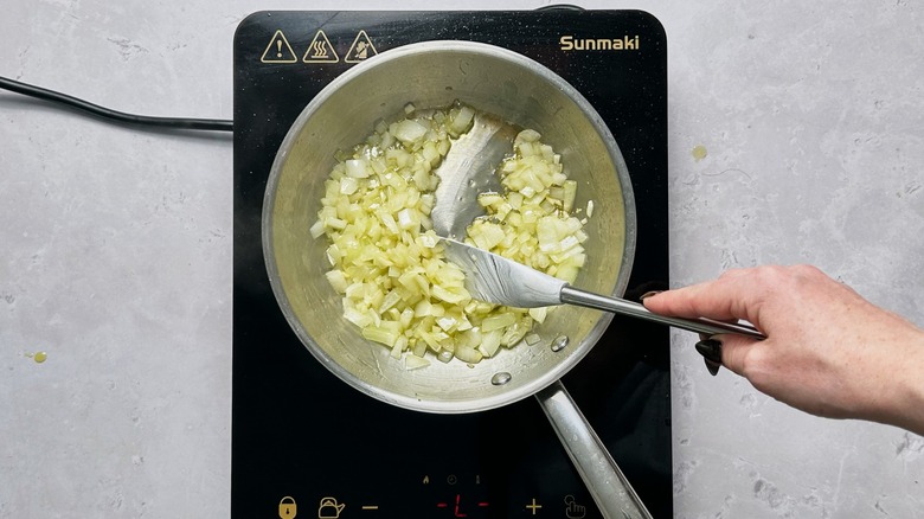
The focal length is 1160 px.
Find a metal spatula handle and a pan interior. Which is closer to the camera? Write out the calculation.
Metal spatula handle: at (653, 318), depth ≈ 61.8 cm
Pan interior: at (444, 88), depth ≈ 74.1 cm
Depths: 61.8 < 74.1
Answer: metal spatula handle
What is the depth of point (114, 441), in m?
0.780
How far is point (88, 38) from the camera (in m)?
0.786
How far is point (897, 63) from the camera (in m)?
0.785
